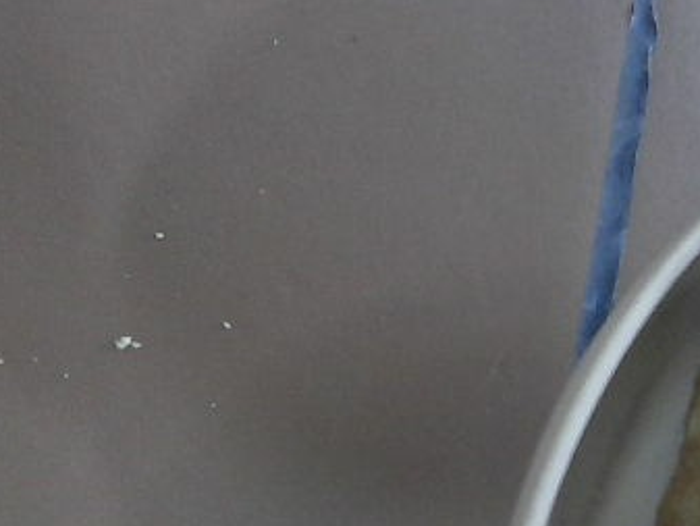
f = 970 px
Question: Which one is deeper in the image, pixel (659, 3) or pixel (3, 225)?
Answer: Pixel (659, 3).

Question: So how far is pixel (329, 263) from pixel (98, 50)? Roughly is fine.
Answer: 7 cm.

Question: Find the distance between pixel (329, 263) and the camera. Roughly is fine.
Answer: 23 cm.

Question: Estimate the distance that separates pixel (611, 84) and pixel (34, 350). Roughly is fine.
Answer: 16 cm.

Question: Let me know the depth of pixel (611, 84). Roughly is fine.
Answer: 25 cm.

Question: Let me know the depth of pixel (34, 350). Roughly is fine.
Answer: 21 cm.

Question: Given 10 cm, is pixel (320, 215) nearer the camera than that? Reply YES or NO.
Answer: NO.

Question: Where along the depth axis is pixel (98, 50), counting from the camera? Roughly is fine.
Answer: 21 cm.

